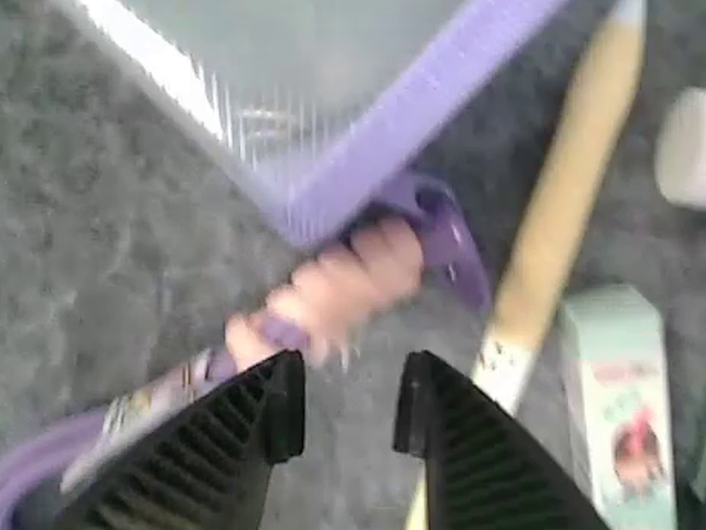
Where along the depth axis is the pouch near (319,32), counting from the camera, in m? Close to 0.139 m.
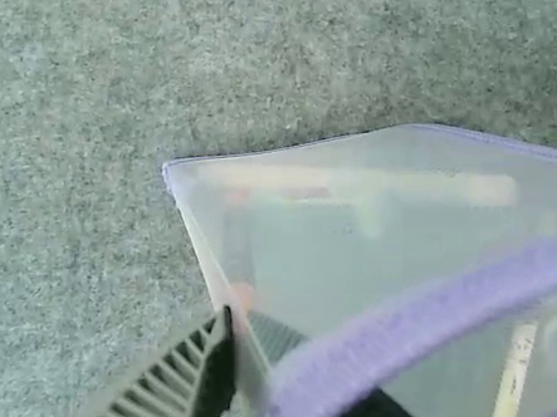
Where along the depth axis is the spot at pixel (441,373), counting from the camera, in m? Close to 0.256 m.
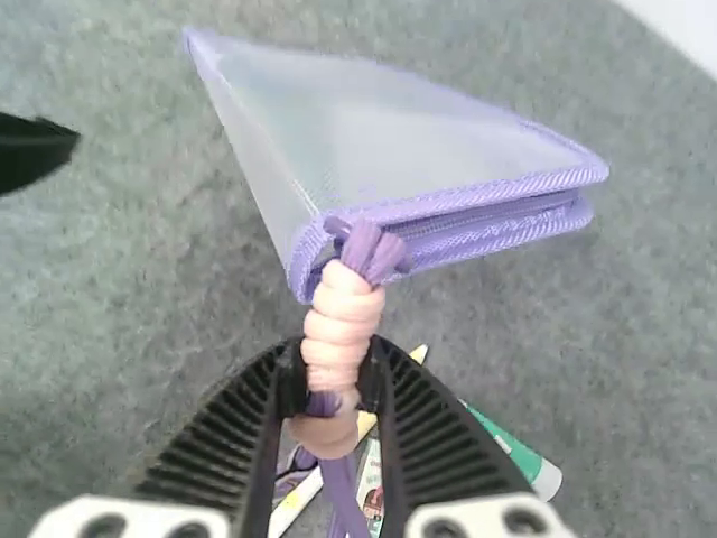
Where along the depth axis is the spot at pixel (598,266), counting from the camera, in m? Close to 0.328 m.
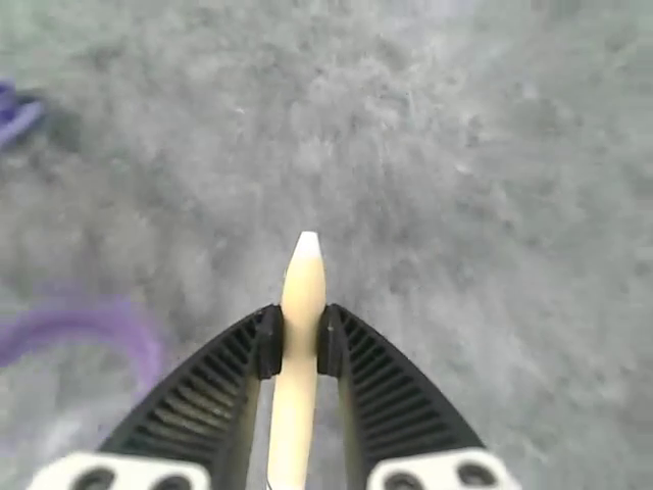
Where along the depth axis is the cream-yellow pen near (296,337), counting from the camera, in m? Close to 0.123 m.
